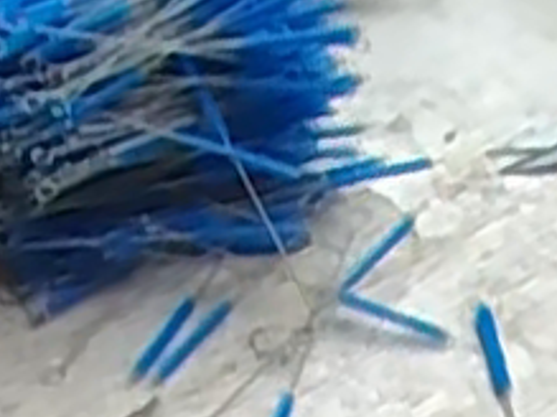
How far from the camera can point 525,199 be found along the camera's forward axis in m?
0.640

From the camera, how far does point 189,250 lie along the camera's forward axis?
0.602 meters

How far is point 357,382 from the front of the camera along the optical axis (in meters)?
0.560

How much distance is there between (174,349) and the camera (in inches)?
22.59

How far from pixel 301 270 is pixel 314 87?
75 mm

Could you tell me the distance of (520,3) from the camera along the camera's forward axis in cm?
75.7

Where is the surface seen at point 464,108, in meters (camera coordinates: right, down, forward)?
(0.086, -0.046, 0.693)

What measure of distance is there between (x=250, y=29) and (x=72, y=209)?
0.100 meters

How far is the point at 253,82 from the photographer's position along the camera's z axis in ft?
1.936

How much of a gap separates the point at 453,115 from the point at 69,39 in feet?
0.645

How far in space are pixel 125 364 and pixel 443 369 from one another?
121 mm

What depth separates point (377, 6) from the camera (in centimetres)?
75.7

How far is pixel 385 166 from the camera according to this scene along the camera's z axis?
2.054ft

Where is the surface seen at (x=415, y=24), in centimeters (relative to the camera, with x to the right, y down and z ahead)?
(6.9, -9.2, 74.9)

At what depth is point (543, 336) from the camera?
577mm

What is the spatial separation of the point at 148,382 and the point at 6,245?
8.3 cm

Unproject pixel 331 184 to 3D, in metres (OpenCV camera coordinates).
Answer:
(0.022, -0.010, 0.620)

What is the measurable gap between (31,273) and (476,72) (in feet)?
0.817
